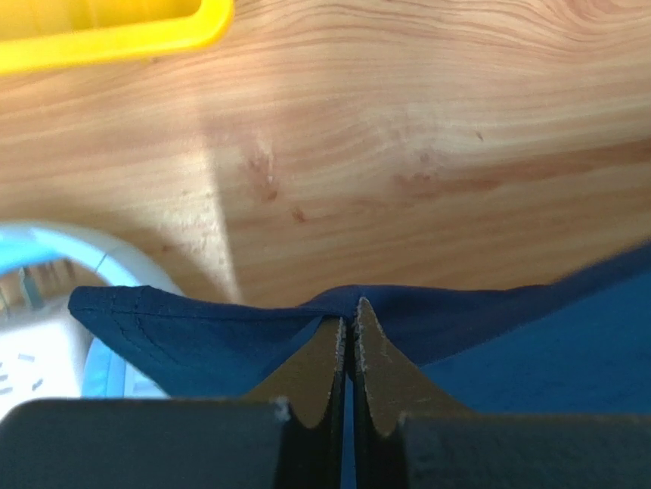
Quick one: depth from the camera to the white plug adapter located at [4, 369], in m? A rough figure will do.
0.23 metres
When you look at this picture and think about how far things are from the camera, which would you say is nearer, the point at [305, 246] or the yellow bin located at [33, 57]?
the yellow bin located at [33, 57]
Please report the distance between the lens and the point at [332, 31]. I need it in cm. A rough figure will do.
26 centimetres
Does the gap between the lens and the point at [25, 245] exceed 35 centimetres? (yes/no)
no
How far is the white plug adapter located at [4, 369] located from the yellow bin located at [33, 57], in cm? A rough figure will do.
14 centimetres
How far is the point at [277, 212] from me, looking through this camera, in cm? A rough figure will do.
28 centimetres
